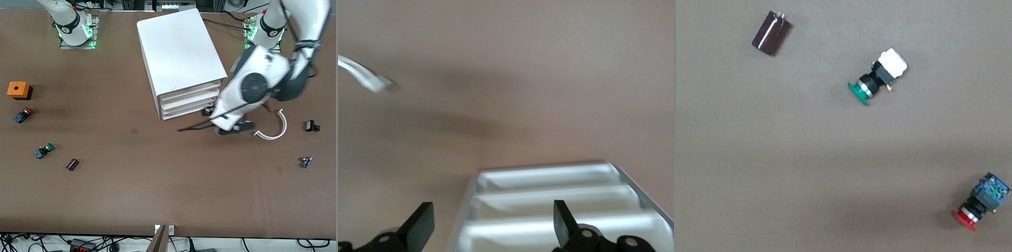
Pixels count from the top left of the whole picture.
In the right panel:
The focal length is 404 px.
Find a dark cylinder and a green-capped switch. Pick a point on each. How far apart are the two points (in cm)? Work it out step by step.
Dark cylinder: pixel (772, 32), depth ≈ 52.0 cm
Green-capped switch: pixel (877, 77), depth ≈ 52.7 cm
Offset in the image plane ≈ 14.8 cm
Depth offset = 52.7 - 52.0 = 0.7 cm
Total distance = √(offset in the image plane² + depth offset²) = √(14.8² + 0.7²) = 14.8 cm
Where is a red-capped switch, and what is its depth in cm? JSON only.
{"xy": [981, 200], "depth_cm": 54.2}
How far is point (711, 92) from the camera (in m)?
0.557
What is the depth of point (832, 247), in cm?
58.5
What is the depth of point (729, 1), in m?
0.539
